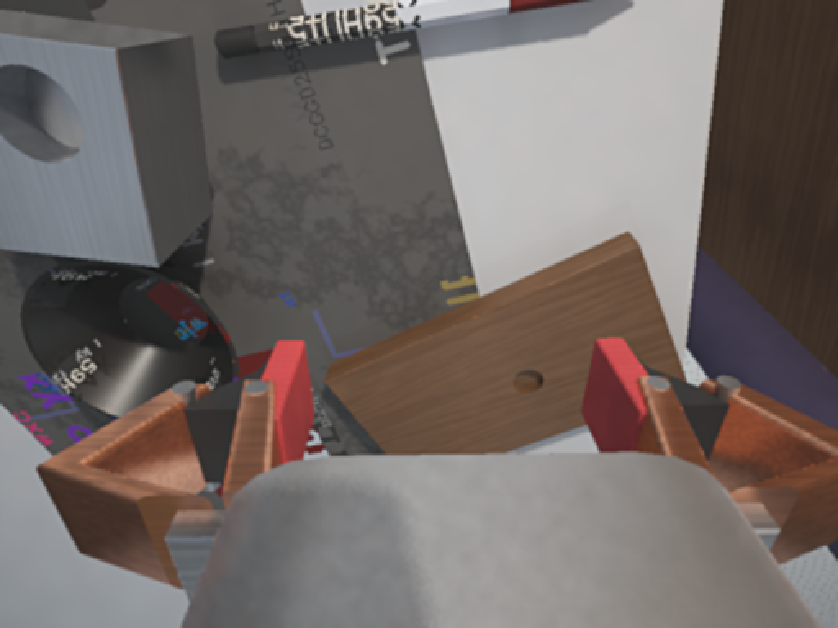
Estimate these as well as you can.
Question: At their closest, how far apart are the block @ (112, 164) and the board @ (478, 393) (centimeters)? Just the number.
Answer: 8.5

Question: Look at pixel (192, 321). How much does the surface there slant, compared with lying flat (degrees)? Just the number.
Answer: 0

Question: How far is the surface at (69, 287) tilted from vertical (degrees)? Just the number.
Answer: 36

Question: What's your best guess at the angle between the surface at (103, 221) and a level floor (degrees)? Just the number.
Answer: 0

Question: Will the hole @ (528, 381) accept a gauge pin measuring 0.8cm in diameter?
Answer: yes

